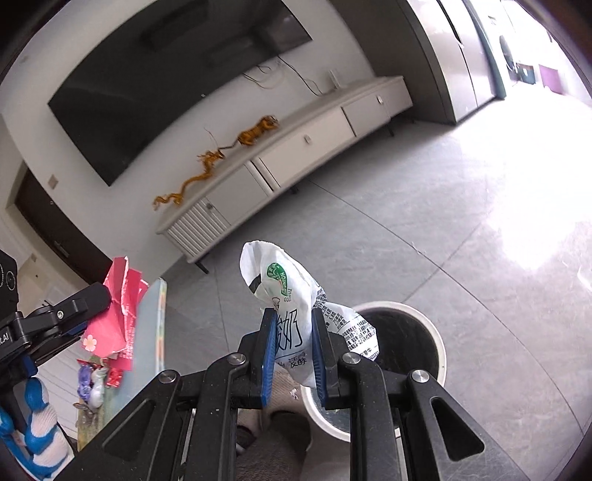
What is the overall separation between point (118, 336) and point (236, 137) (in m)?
1.396

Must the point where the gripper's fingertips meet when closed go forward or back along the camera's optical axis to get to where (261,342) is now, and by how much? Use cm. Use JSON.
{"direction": "back", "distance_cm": 4.2}

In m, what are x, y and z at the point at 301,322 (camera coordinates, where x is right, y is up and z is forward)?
(0.004, -0.030, 0.102)

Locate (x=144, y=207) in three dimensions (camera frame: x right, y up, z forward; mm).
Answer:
(-956, 329, 1226)

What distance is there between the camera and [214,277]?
1.272m

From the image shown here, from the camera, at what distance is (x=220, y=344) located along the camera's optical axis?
2.932ft

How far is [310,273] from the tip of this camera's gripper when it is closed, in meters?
0.776

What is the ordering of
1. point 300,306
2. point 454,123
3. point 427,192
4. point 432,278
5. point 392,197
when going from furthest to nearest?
point 454,123 → point 392,197 → point 427,192 → point 432,278 → point 300,306

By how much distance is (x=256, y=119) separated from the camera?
1.215m

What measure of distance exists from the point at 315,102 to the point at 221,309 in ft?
4.399

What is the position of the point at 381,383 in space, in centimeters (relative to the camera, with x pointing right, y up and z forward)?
(2.9, -4.0, 6.1)

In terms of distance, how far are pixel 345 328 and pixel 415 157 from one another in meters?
1.269

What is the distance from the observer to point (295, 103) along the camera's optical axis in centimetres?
123.6

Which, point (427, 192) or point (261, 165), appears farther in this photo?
point (261, 165)

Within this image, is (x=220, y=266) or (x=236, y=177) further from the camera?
(x=220, y=266)

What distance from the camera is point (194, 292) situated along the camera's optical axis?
4.183 ft

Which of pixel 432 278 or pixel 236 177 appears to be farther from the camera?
pixel 236 177

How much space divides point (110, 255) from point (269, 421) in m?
1.600

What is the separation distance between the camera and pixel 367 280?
74.3cm

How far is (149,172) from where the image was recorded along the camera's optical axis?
1.123 m

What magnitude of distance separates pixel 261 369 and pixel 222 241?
1505 mm

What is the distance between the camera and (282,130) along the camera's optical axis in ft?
3.501

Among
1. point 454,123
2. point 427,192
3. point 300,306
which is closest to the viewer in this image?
point 300,306

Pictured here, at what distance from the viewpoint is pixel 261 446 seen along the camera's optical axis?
31.2 centimetres

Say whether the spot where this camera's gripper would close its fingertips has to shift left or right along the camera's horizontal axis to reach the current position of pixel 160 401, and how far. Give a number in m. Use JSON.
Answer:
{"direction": "left", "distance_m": 0.041}

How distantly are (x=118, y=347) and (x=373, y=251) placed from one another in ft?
2.700

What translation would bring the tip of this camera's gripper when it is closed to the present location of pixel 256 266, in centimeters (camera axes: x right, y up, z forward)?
(-2.0, 3.2, -1.1)
